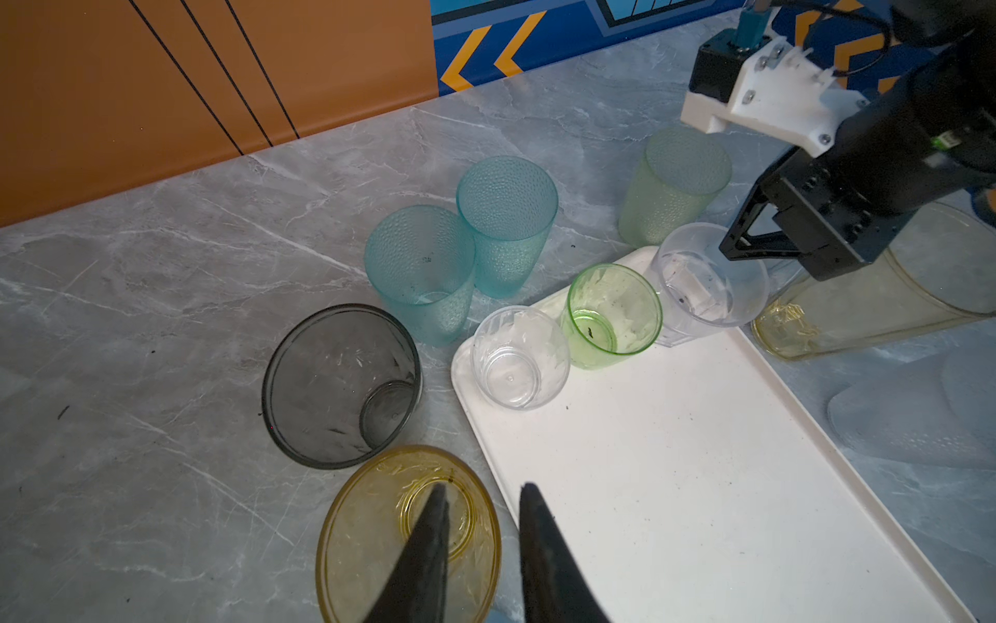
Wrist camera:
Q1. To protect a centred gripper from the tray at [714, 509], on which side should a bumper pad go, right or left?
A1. right

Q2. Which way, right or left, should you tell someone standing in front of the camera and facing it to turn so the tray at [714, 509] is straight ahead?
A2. left

